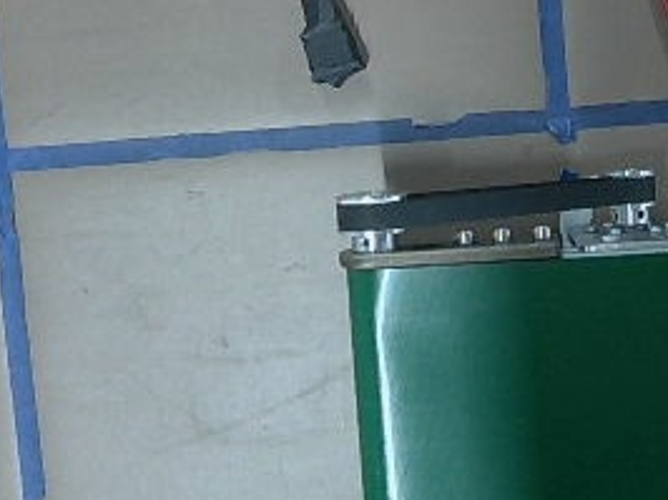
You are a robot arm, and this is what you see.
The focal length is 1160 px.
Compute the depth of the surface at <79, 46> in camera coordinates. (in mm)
503
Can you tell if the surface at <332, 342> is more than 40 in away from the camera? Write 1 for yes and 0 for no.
0
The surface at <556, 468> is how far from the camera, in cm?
42.8
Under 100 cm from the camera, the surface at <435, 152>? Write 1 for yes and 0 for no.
1
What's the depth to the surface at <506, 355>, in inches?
16.7
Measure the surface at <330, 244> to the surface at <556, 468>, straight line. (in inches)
5.5
